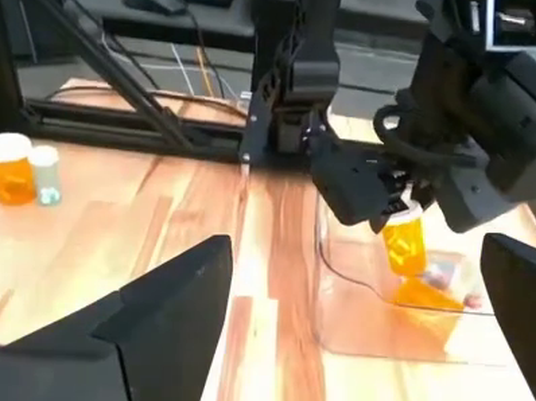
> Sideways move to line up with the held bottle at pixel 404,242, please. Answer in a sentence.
Taken left-right from the claw, the held bottle at pixel 404,242 is located 7 centimeters right.
